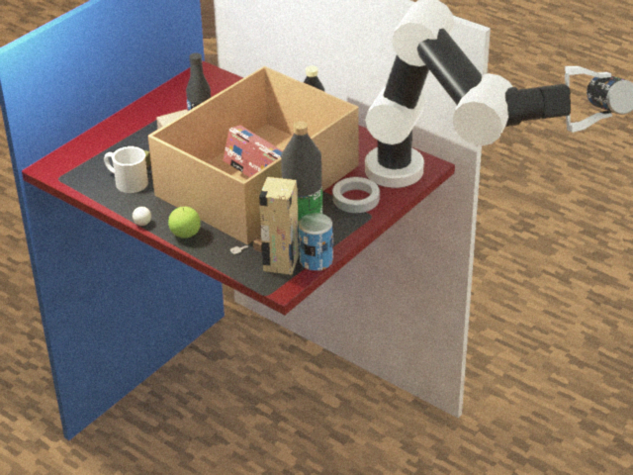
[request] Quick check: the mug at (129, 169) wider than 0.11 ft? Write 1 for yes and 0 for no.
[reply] 1
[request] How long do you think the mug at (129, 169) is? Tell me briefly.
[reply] Physically, the mug at (129, 169) is about 0.4 ft in length.
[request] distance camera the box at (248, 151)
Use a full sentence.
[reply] The camera sees the box at (248, 151) at a depth of 10.2 ft.
